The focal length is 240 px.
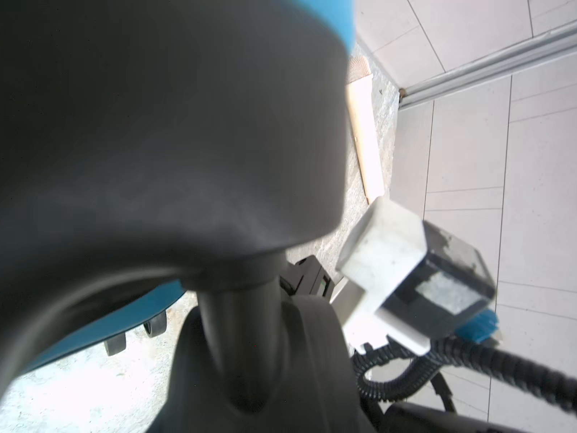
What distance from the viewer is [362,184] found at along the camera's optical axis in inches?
19.18

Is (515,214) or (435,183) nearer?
(515,214)

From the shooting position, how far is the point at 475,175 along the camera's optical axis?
54.0cm

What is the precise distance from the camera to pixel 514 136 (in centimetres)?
50.7

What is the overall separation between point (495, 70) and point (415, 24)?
182 millimetres

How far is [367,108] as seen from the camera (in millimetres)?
433

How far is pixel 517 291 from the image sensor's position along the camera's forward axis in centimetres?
46.5

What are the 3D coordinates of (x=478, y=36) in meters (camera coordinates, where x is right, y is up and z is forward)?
(0.329, 0.295, 0.495)

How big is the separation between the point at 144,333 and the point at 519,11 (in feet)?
2.22

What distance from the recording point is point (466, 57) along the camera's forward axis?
541 mm

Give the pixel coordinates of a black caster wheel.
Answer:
(155,325)

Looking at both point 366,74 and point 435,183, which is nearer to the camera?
point 366,74

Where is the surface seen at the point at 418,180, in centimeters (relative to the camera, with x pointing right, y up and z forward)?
(29.6, 7.6, 61.6)

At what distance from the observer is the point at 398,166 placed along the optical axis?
65.3cm

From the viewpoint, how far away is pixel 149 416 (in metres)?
0.21

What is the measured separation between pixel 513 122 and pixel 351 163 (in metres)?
0.31

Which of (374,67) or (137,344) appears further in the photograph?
(374,67)

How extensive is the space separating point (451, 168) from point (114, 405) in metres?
0.67
